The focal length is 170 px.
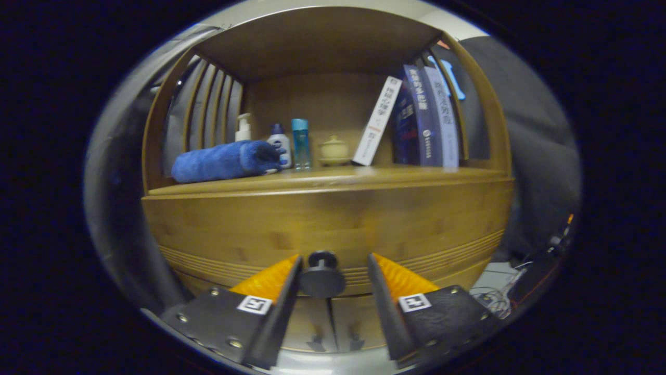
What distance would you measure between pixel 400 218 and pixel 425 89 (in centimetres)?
30.9

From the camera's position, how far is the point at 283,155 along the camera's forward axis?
0.40m

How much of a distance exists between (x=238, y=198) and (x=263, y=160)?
122mm

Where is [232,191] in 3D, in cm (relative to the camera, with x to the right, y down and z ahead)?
(-9.5, -0.3, 13.4)

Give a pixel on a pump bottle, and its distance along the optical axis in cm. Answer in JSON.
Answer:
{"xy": [243, 127], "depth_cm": 35.9}

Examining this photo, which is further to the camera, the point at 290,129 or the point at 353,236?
the point at 290,129

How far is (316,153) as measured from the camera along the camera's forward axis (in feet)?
1.52

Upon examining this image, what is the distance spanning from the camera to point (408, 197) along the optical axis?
13.2 centimetres

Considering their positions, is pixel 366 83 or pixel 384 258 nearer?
pixel 384 258

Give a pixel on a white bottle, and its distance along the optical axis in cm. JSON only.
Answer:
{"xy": [279, 141], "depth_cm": 38.5}

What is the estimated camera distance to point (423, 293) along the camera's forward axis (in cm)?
6.9

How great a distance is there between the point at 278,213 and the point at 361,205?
0.07 metres

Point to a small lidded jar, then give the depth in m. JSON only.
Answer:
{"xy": [333, 150], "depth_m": 0.370}

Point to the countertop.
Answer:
[395, 174]

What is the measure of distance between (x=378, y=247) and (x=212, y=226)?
0.16 meters

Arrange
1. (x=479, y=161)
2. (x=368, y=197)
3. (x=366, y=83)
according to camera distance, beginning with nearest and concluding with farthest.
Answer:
(x=368, y=197) < (x=479, y=161) < (x=366, y=83)

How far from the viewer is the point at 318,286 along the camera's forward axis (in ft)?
0.37

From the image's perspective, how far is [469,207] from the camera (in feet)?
0.46

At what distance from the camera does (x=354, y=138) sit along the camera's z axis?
1.512 ft

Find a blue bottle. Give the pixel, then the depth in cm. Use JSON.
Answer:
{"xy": [300, 143], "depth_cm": 38.4}

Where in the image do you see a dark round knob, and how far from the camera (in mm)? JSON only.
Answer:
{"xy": [322, 275], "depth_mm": 110}

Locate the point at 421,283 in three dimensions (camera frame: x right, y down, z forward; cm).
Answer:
(5.4, 6.6, 8.7)

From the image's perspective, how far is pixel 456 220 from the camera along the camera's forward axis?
5.53 inches
